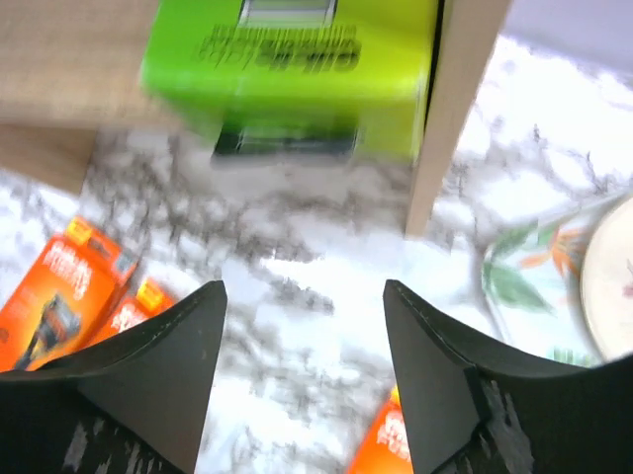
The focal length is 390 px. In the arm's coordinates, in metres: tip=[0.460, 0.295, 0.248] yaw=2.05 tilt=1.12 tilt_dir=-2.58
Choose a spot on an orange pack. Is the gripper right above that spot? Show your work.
Orange pack: pixel (69, 291)
Where the gripper would land: (355, 317)
Offset right in the picture: about -0.293 m
Offset up in the picture: about 0.029 m
Picture right, in the arm's axes = (cos(yaw), sin(yaw)) = (cos(2.05), sin(2.05)) = (-0.461, 0.887)
Picture up, in the arm's axes = (-sin(yaw), cos(yaw)) = (-0.887, -0.461)
Move = offset right * picture right + offset up * picture up = -0.293 * (-0.461, 0.887) + 0.029 * (-0.887, -0.461) = (0.109, -0.273) m
Goal = tip + move = (0.460, 0.295) + (0.109, -0.273) = (0.569, 0.022) m
Length of the move = sqrt(0.109^2 + (-0.273)^2) = 0.294 m
Lined up (within 0.02 m)? 0.294 >= 0.02, so no
